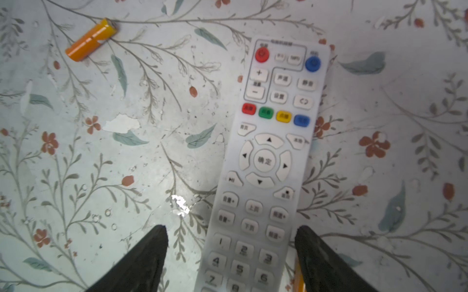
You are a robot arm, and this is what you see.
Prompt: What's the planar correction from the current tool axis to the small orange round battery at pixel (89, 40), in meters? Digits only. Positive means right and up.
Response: [-0.111, 0.096]

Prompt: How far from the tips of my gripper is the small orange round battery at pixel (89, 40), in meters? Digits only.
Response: 0.172

